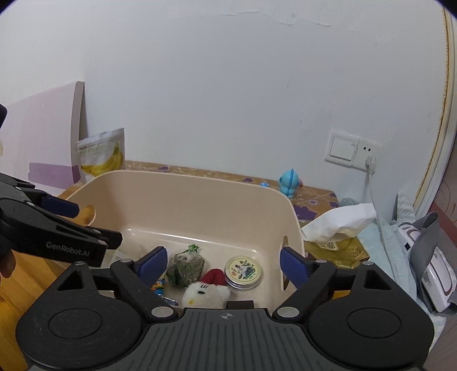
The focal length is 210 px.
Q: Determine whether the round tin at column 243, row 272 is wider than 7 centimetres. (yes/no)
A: no
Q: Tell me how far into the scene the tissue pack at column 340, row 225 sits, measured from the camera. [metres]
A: Its depth is about 0.251 metres.
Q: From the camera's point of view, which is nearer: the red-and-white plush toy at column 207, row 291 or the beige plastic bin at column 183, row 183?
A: The red-and-white plush toy is closer.
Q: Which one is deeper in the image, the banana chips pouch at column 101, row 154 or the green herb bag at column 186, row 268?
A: That would be the banana chips pouch.
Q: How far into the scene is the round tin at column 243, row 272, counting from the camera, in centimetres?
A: 28.6 centimetres from the camera.
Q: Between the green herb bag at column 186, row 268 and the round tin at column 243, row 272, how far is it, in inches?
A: Around 3.1 inches, point to point.
